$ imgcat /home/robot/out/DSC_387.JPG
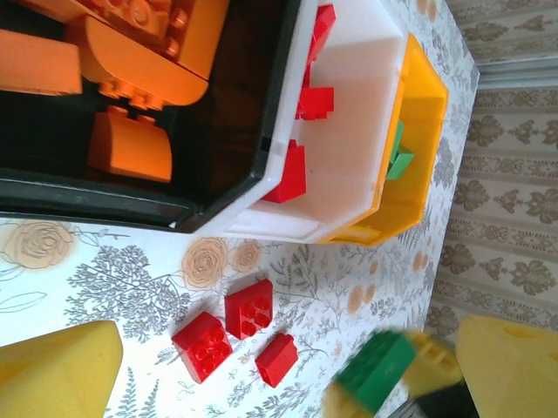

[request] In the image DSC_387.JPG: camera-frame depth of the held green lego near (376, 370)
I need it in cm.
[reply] 22.5 cm
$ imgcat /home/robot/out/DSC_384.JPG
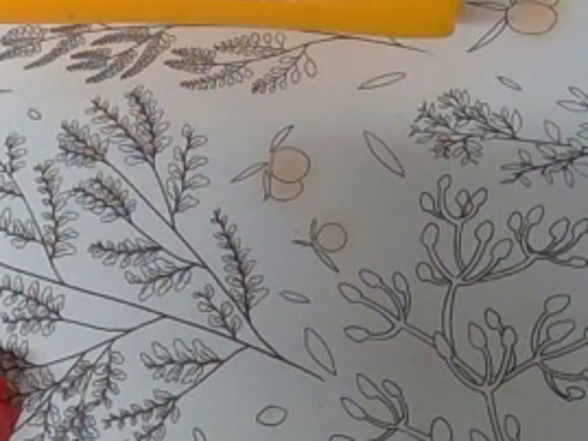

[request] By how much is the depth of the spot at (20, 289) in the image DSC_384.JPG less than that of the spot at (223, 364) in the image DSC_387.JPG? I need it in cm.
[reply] 8.3 cm
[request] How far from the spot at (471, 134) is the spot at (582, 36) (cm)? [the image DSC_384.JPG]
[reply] 3.4 cm
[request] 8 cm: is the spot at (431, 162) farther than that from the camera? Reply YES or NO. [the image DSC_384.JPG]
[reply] YES
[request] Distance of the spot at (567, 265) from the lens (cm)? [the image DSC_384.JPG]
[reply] 18.6 cm
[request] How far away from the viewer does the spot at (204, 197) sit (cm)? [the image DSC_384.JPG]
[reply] 20.2 cm
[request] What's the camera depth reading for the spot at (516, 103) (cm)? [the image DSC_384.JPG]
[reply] 19.9 cm
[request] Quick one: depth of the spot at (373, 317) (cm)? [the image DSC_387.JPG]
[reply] 50.2 cm
